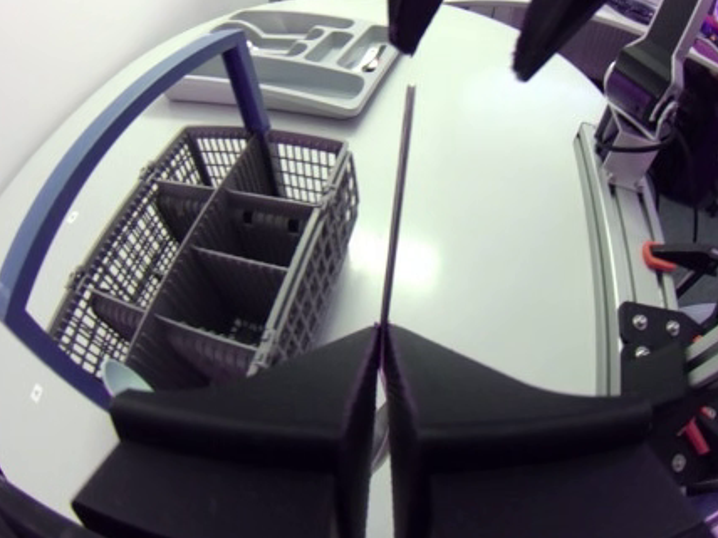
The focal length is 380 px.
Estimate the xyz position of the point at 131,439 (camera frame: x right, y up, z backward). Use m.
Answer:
(-0.030, -0.023, -0.040)

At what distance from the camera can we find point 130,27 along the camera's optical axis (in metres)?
0.62

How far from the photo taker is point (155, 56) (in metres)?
0.64

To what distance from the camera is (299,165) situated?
0.984 feet

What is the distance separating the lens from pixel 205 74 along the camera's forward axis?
539mm

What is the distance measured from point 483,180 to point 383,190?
11.6 cm

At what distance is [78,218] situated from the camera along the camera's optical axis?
39.1cm

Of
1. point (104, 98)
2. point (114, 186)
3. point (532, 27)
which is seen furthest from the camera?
point (104, 98)

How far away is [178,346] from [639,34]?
1.47m

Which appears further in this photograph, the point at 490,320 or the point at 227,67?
the point at 490,320

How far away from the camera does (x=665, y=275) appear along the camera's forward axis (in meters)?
0.28

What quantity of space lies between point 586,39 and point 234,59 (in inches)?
91.39

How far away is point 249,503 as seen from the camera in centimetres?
3.4

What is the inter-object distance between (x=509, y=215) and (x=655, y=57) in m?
0.24

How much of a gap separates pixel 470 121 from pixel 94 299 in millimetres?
468

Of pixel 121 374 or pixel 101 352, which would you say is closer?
pixel 121 374

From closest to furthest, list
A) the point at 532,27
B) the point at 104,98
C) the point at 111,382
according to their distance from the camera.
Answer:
1. the point at 532,27
2. the point at 111,382
3. the point at 104,98

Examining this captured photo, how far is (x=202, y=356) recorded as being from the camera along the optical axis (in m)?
0.21

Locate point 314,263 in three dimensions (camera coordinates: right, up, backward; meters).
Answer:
(-0.027, 0.003, -0.228)

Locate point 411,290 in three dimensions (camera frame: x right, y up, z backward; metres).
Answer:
(0.046, -0.019, -0.331)

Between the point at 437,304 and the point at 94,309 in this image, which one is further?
the point at 437,304

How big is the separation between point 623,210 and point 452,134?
229mm

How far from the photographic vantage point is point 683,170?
1.25m
